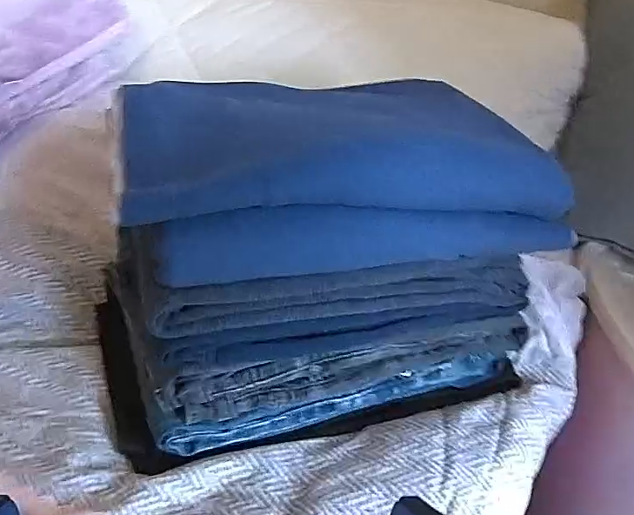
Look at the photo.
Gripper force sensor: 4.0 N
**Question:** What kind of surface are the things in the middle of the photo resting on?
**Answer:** They are resting on a soft, pale cover with a zigzag pattern, which looks like bedding.

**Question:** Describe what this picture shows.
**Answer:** A neat stack of folded fabric items, mostly blue and grey with a black one at the bottom, sits on pale patterned bedding.

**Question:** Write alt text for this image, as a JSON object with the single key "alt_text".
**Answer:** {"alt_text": "A stack of folded blue, grey and black fabric on a pale patterned cover"}

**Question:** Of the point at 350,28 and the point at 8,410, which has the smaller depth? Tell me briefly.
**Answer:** Closer: the point at 8,410

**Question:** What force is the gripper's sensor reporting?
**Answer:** The gripper's force sensor is reporting 4.0 N.

